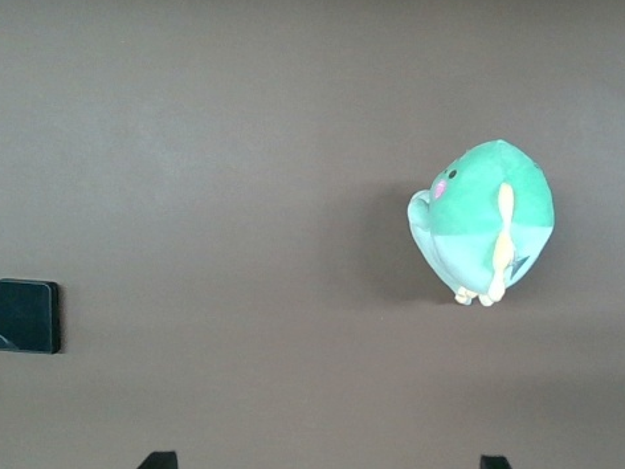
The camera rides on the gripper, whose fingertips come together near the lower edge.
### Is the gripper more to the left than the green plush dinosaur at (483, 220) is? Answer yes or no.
yes

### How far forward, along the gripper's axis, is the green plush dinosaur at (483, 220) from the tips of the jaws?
Approx. 249 millimetres.

